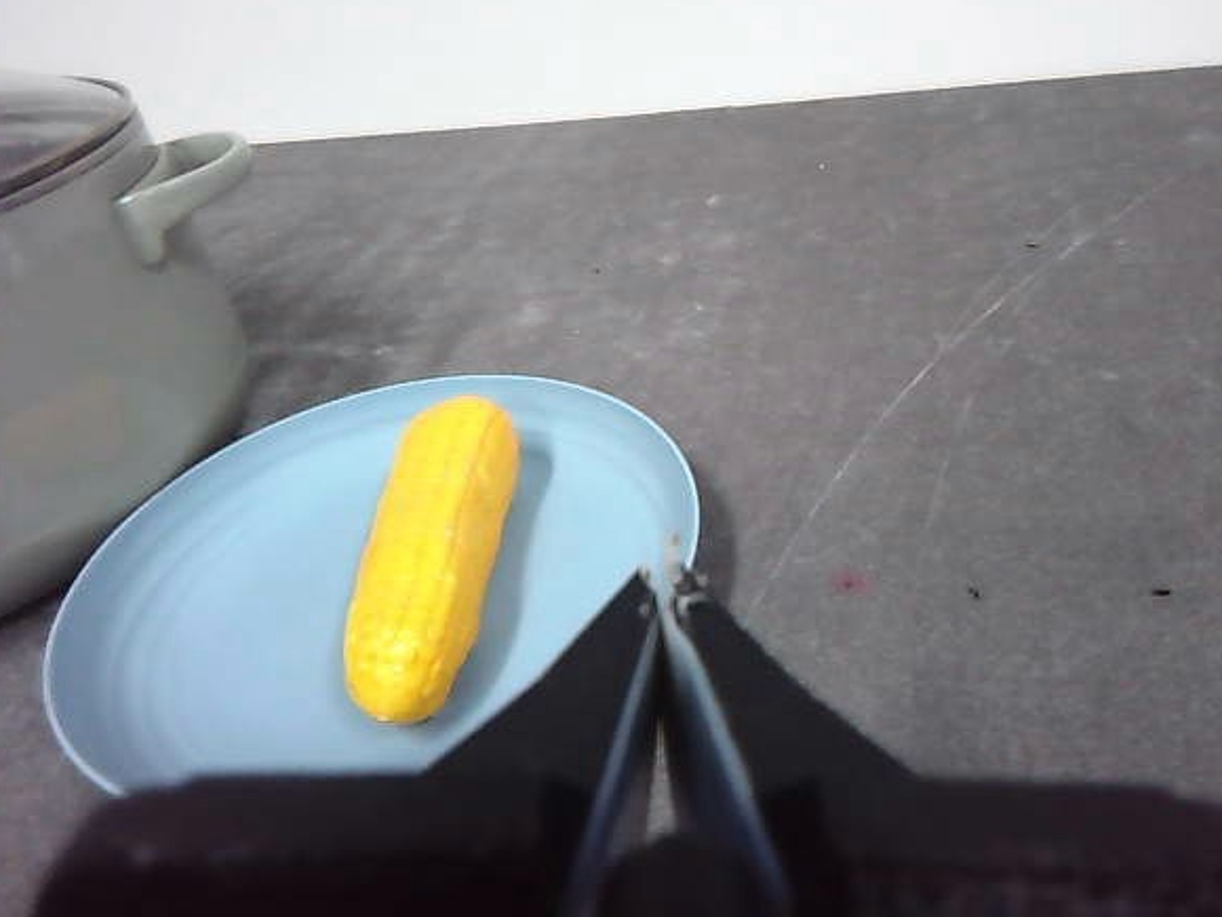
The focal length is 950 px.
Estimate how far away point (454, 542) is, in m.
0.282
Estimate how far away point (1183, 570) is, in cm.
28.5
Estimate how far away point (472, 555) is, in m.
0.289
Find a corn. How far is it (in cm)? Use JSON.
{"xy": [428, 557], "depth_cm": 27.4}
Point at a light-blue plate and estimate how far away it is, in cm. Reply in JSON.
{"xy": [194, 644], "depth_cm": 30.3}
